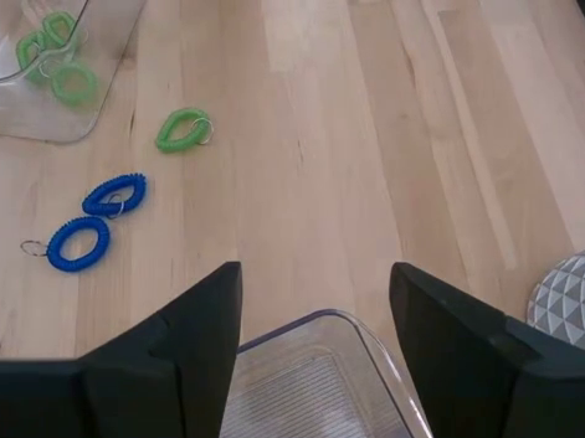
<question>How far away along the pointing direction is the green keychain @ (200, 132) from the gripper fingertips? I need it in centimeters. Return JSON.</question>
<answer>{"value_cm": 30.3}</answer>
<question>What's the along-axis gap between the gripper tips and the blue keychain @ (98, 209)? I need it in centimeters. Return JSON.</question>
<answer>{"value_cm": 25.1}</answer>
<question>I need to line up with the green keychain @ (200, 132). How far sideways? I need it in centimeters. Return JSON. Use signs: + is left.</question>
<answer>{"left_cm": 8.5}</answer>
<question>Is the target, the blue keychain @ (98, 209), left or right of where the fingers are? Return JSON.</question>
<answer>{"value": "left"}</answer>
